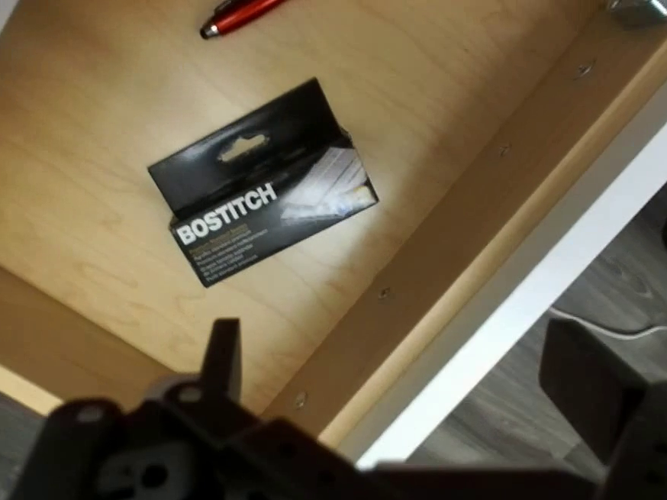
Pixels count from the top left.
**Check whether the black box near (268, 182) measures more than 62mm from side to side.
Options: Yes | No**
Yes

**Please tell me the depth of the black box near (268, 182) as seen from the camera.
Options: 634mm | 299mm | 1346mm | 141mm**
299mm

